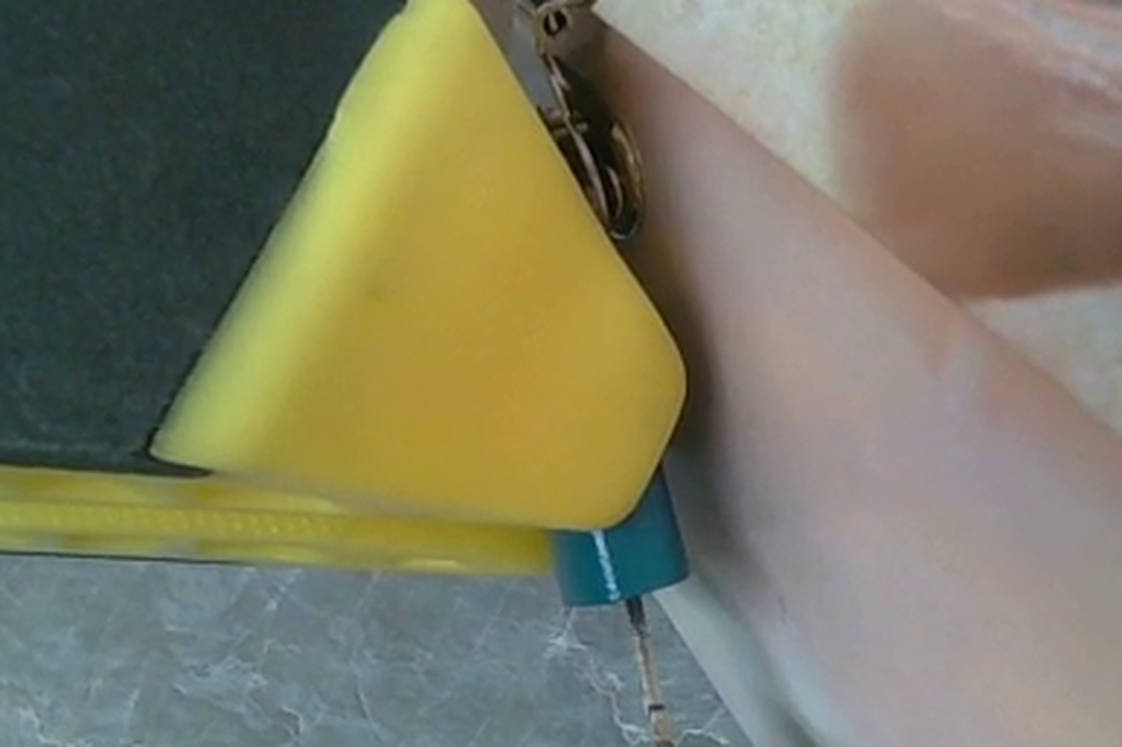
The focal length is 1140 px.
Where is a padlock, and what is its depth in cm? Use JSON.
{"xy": [620, 562], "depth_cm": 9.2}
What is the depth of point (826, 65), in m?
0.065
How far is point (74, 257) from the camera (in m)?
0.061
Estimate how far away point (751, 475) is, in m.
0.095
